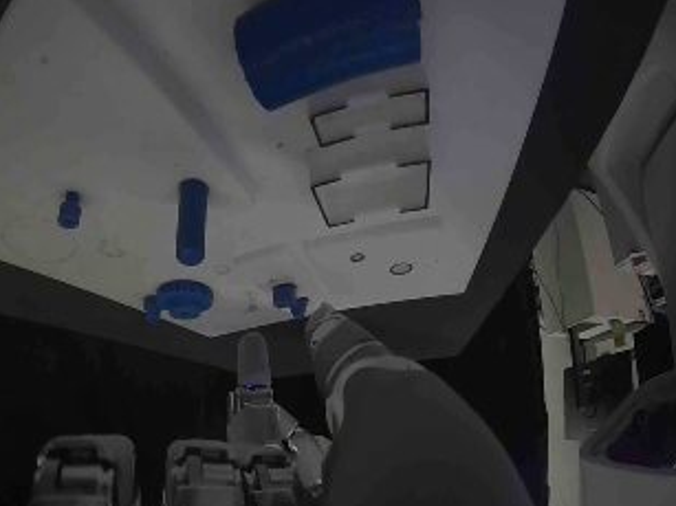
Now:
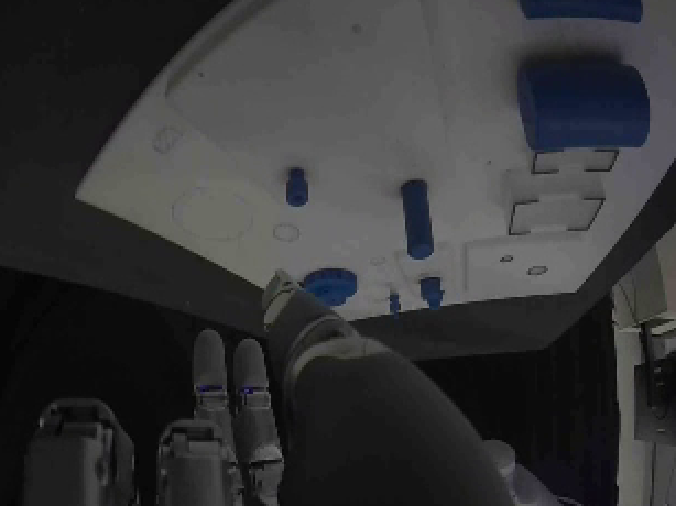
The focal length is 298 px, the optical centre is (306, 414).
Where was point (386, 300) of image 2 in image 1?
[249, 310]
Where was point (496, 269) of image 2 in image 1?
[351, 270]
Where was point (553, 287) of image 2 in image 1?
[434, 287]
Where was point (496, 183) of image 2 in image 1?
[302, 168]
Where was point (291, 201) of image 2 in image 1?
[62, 223]
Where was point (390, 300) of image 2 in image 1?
[253, 310]
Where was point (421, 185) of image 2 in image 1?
[196, 184]
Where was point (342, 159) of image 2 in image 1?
[106, 176]
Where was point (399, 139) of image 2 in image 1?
[145, 144]
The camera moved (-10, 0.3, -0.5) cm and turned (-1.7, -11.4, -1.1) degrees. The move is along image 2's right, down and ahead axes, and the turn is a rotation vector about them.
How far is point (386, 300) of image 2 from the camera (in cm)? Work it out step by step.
Same point in image 1: (249, 310)
Lens distortion: too large to triangulate
Depth ≈ 38.0 cm
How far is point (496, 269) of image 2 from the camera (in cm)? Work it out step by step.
Same point in image 1: (351, 270)
Lens distortion: too large to triangulate
Depth ≈ 26.7 cm
